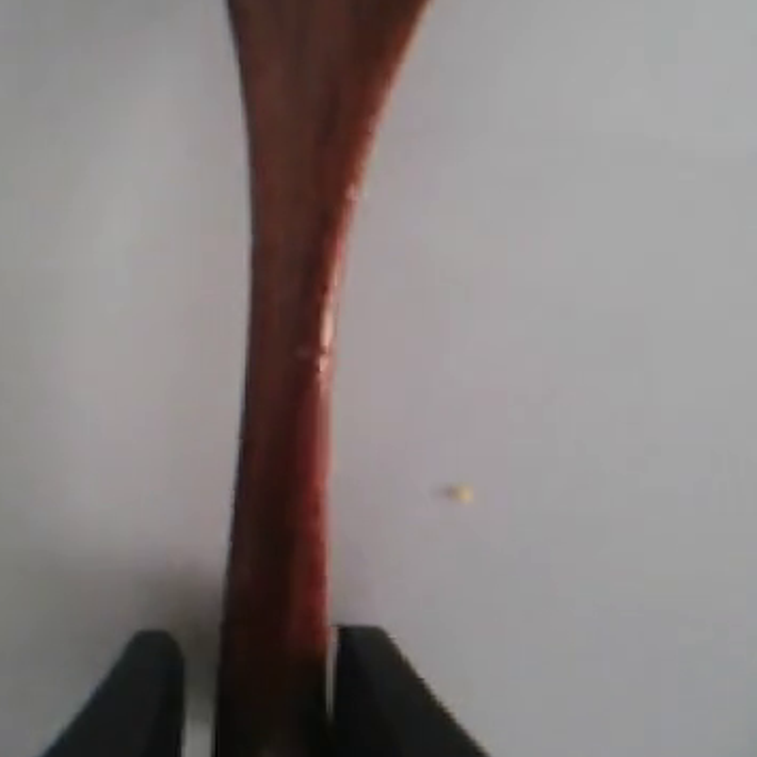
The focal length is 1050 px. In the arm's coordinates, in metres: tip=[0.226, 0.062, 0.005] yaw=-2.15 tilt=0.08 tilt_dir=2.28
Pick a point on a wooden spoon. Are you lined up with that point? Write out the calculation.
Wooden spoon: at (323, 26)
Going straight down, the gripper lands at: (257, 708)
Offset right in the picture ≈ 0.004 m
Offset up in the picture ≈ 0.072 m
Picture right, in the arm's axes = (cos(yaw), sin(yaw)) = (cos(-2.15), sin(-2.15)) = (-0.547, -0.837)
Picture up, in the arm's axes = (-sin(yaw), cos(yaw)) = (0.837, -0.547)
Move = offset right × picture right + offset up × picture up = 0.004 × (-0.547, -0.837) + 0.072 × (0.837, -0.547) = (0.058, -0.043) m
Goal = tip + move = (0.226, 0.062) + (0.058, -0.043) = (0.284, 0.019) m
Length of the move = √(0.058² + (-0.043)²) = 0.072 m
Lined up (within 0.02 m)? 0.072 ≥ 0.02, so no
